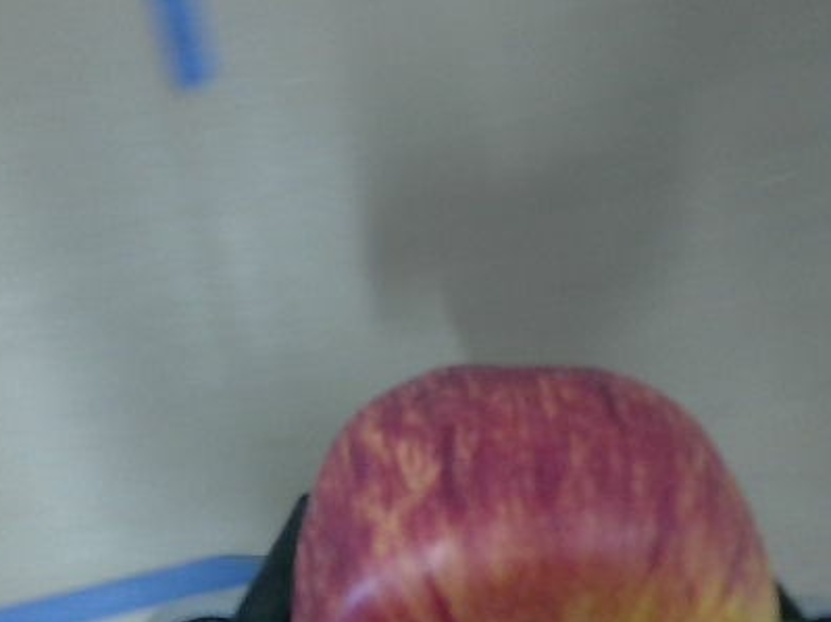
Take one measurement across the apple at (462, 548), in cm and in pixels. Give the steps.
Real size ≈ 5.4 cm
Endpoints: (298, 548), (763, 548)
Size in the image = 763 - 298 = 465 px
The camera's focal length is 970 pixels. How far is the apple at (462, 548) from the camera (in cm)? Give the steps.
Depth = focal length * real size / size in the image = 970 * 5.4 / 465 = 11.3 cm
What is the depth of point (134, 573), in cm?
25.3
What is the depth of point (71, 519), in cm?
25.1
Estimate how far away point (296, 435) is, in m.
0.246
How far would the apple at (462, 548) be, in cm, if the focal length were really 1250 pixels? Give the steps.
Depth = focal length * real size / size in the image = 1250 * 5.4 / 465 = 14.5 cm
